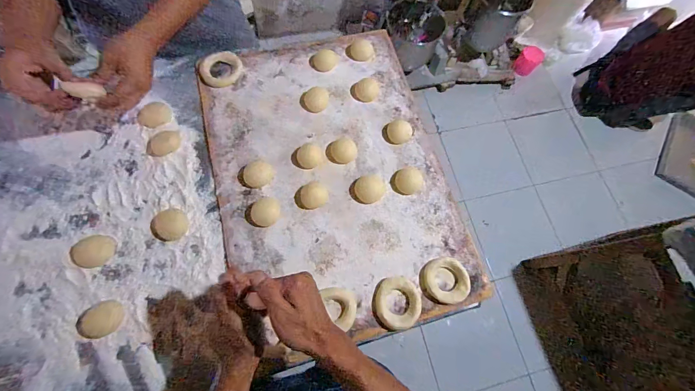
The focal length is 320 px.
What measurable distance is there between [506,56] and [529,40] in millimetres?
425

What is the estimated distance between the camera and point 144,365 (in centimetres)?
48.8

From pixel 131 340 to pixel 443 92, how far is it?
171.4cm

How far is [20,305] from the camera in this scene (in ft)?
1.642

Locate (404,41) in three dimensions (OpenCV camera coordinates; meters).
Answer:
(0.281, -0.763, 1.582)

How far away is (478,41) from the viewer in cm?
163.0

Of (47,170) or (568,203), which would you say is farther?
(568,203)

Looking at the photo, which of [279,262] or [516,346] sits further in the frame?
[516,346]

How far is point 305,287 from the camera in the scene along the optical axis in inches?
15.29

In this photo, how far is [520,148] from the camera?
168.3 centimetres

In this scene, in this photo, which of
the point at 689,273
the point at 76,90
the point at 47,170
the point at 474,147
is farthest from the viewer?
the point at 474,147

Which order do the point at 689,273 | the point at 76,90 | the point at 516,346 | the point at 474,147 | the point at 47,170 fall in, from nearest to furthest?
the point at 76,90
the point at 47,170
the point at 689,273
the point at 516,346
the point at 474,147

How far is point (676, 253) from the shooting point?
0.876 metres

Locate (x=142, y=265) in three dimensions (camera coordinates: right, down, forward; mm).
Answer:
(-342, 117, 534)

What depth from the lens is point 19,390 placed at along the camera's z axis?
471 millimetres

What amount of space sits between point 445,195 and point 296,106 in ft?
1.127

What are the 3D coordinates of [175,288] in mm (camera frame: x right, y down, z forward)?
(-281, 152, 524)

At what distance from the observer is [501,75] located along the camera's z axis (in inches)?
70.28

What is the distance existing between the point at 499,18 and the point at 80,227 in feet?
5.830

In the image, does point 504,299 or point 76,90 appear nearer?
point 76,90

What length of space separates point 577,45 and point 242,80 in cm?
228.4

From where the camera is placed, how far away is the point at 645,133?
1.794 m

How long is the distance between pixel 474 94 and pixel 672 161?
1.215 meters
